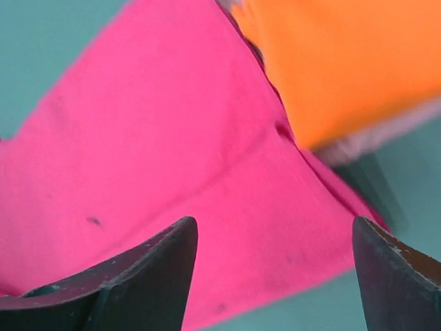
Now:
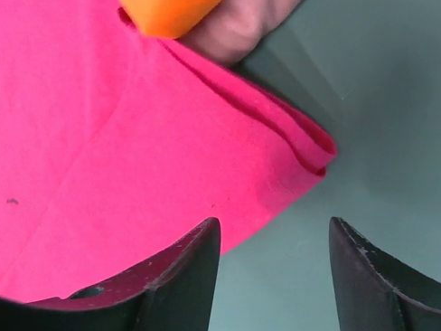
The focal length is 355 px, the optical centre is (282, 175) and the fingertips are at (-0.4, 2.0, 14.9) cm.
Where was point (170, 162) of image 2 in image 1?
[261, 221]
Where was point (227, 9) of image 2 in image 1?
[343, 139]
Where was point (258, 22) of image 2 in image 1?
[359, 149]
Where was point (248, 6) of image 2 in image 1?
[356, 140]
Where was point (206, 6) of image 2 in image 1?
[334, 137]
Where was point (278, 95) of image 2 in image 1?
[359, 195]
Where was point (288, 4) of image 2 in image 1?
[380, 142]
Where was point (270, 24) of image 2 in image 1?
[365, 151]
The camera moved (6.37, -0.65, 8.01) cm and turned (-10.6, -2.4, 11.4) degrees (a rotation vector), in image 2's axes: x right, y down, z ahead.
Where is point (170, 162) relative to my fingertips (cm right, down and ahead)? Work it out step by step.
Same point in image 1: (261, 221)
Lens distortion: small
Without the rotation = (261, 221) rotated by (10.6, 2.4, -11.4) degrees = (279, 157)
Parallax in x = 279 − 170 = 109 px
Pixels from centre = 279 − 282 = -3 px
Depth = (focal length × move right − pixels from centre × move ahead) / parallax = (355 × 6.37 − (-3) × 8.01) / 109 = (2261.35 − (-24.03)) / 109 = 2285.38 / 109 = 21.0 cm
Right of the camera = (x − centre x) × depth / focal length = (170 − 282) × 21.0 / 355 = -6.6 cm
Down from the camera = (y − centre y) × depth / focal length = (162 − 175) × 21.0 / 355 = -0.8 cm
From the fingertips = (right, down, depth) − fingertips = (-6.6, -0.8, 21.0) − (-0.4, 2.0, 14.9) = (-6.2, -2.8, 6.1) cm
If I closed now, would that point be between the fingertips? no
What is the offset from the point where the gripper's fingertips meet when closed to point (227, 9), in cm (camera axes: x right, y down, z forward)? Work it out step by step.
Same point in image 1: (343, 139)
Lens distortion: small
Without the rotation = (343, 139) rotated by (10.6, 2.4, -11.4) degrees = (346, 57)
Parallax in x = 346 − 227 = 119 px
Pixels from centre = 346 − 282 = 64 px
Depth = (focal length × move right − pixels from centre × move ahead) / parallax = (355 × 6.37 − 64 × 8.01) / 119 = (2261.35 − 512.64) / 119 = 1748.71 / 119 = 14.7 cm
Right of the camera = (x − centre x) × depth / focal length = (227 − 282) × 14.7 / 355 = -2.3 cm
Down from the camera = (y − centre y) × depth / focal length = (9 − 175) × 14.7 / 355 = -6.9 cm
From the fingertips = (right, down, depth) − fingertips = (-2.3, -6.9, 14.7) − (-0.4, 2.0, 14.9) = (-1.9, -8.9, -0.2) cm
If I closed now, would that point be between the fingertips? no
